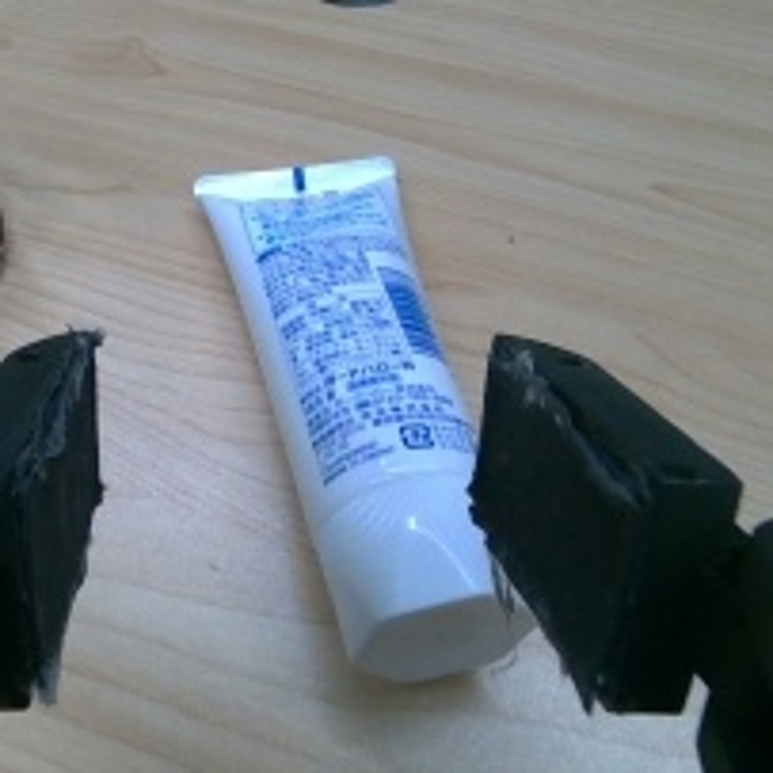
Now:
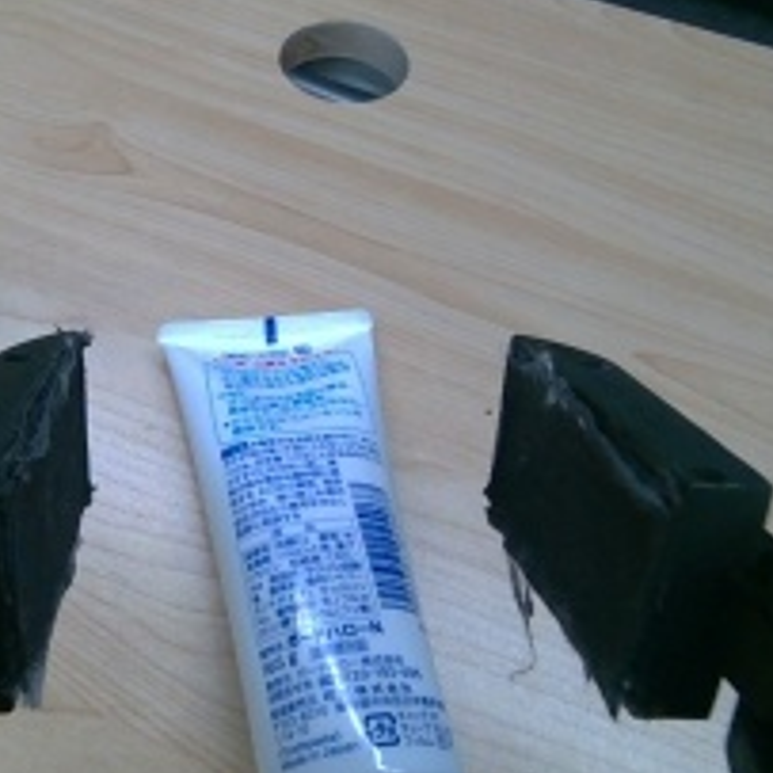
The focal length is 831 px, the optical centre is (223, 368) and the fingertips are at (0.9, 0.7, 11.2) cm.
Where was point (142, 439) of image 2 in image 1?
[185, 278]
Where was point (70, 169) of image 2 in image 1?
[108, 75]
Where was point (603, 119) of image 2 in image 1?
[609, 3]
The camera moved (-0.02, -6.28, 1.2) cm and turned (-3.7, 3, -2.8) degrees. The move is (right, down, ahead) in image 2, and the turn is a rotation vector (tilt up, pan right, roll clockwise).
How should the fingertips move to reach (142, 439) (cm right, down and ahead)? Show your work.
In image 1: (185, 278)
Lens distortion: small
Corrected for the turn = (185, 278) rotated by (3.7, -3, 2.8) degrees = (147, 220)
Parallax in y = 220 - 439 = -219 px
Pixels from centre = 220 - 368 = -148 px
Depth = (focal length × move down - pixels from centre × move ahead) / parallax = (831 × (-6.28) - (-148) × 1.2) / (-219) = (-5218.68 - (-177.6)) / (-219) = -5041.08 / (-219) = 23.0 cm
Right of the camera = (x - centre x) × depth / focal length = (142 - 223) × 23.0 / 831 = -2.2 cm
Down from the camera = (y - centre y) × depth / focal length = (439 - 368) × 23.0 / 831 = 2.0 cm
Offset = (right, down, depth) - fingertips = (-2.2, 2.0, 23.0) - (0.9, 0.7, 11.2) = (-3.1, 1.3, 11.8) cm
Would the fingertips close on that exact spot? no
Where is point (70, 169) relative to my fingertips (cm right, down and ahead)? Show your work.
In image 1: (108, 75)
Lens distortion: small
Corrected for the turn = (108, 75) rotated by (3.7, -3, 2.8) degrees = (76, 4)
Parallax in y = 4 - 169 = -165 px
Pixels from centre = 4 - 368 = -364 px
Depth = (focal length × move down - pixels from centre × move ahead) / parallax = (831 × (-6.28) - (-364) × 1.2) / (-165) = (-5218.68 - (-436.8)) / (-165) = -4781.88 / (-165) = 29.0 cm
Right of the camera = (x - centre x) × depth / focal length = (70 - 223) × 29.0 / 831 = -5.3 cm
Down from the camera = (y - centre y) × depth / focal length = (169 - 368) × 29.0 / 831 = -6.9 cm
Offset = (right, down, depth) - fingertips = (-5.3, -6.9, 29.0) - (0.9, 0.7, 11.2) = (-6.2, -7.6, 17.8) cm
Would the fingertips close on that exact spot? no
